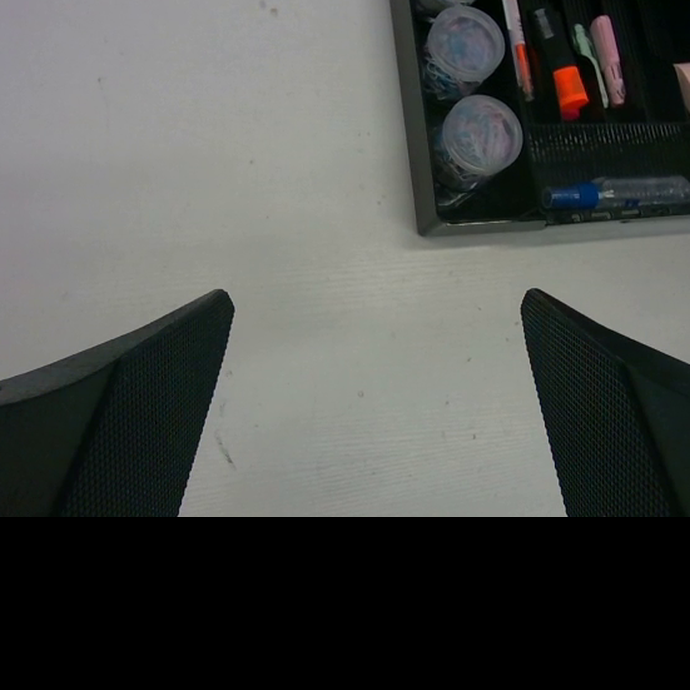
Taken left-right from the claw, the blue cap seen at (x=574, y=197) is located 15 cm right.
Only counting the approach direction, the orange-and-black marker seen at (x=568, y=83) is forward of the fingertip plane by 29 cm.
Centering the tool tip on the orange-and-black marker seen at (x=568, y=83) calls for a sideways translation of 15 cm right.
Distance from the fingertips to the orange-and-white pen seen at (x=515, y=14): 39 cm.
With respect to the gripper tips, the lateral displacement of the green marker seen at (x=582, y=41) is 18 cm right.
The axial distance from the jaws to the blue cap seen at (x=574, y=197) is 21 cm.
